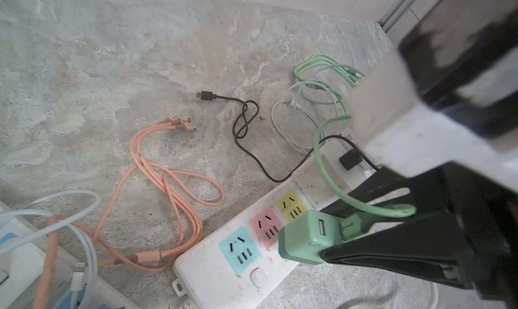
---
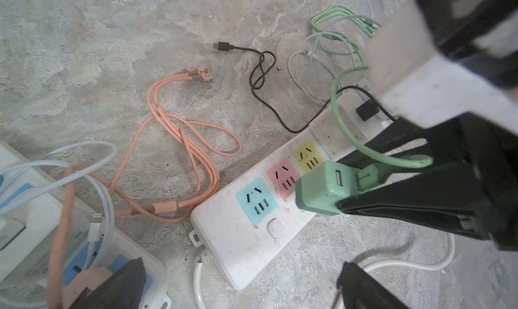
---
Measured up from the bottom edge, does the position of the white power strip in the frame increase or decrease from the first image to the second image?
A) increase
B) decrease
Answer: A)
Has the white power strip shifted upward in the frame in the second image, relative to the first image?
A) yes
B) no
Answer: A)
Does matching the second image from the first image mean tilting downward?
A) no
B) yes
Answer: B)
